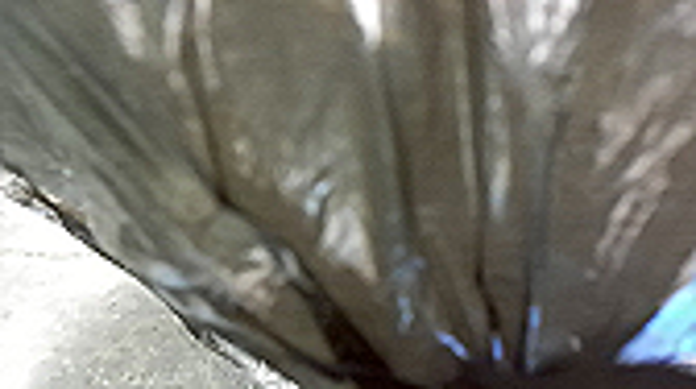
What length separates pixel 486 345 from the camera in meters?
0.128
